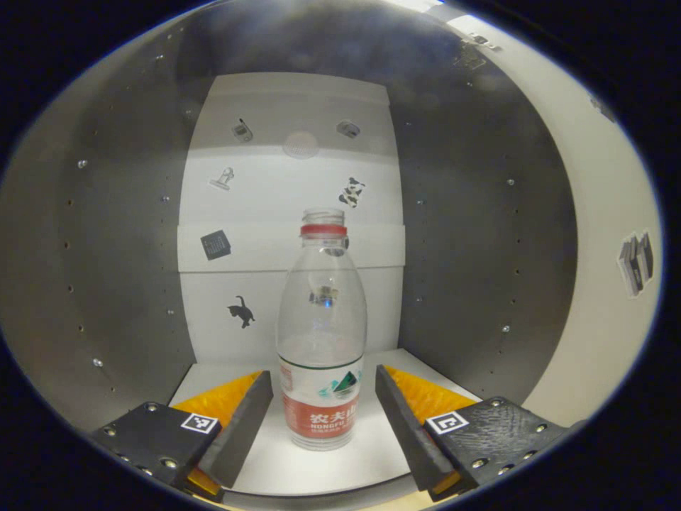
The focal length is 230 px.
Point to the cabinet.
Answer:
(112,270)

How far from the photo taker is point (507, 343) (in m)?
0.16

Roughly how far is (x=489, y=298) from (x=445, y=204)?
13.3cm

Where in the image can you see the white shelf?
(367, 462)

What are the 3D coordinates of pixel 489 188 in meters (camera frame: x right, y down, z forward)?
(0.150, -0.075, 0.183)

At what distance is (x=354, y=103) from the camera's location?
0.32 metres

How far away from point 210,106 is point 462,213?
397 millimetres

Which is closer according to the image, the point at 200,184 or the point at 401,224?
the point at 200,184

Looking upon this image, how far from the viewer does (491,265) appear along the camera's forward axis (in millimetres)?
189

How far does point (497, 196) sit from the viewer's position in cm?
17.4

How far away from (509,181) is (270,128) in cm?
31.2

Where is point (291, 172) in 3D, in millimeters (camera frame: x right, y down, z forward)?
(-65, -131, 289)

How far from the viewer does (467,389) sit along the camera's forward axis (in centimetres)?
19.3

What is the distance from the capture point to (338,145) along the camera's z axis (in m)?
0.31

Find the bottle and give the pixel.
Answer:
(320, 334)

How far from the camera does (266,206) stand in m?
0.28

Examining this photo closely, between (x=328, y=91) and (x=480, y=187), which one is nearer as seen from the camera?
(x=480, y=187)

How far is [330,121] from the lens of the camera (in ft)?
1.00

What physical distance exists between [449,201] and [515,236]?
0.10 m
